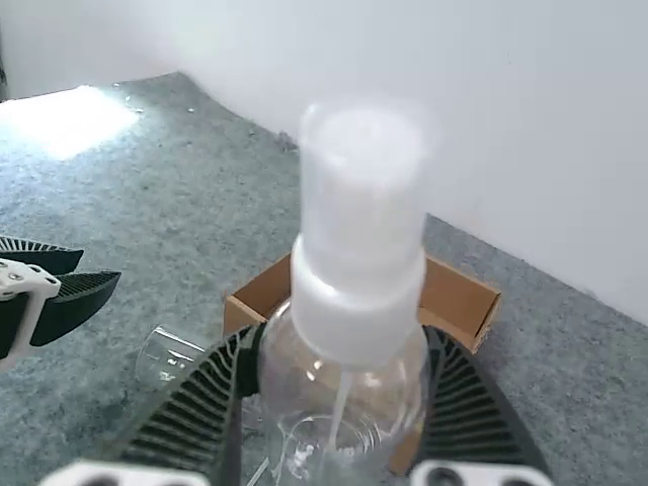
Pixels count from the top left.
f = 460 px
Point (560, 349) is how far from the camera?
39.6 centimetres
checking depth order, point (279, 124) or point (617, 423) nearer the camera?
point (617, 423)
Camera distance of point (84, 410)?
29.0 centimetres
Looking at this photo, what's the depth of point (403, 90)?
50.0 centimetres
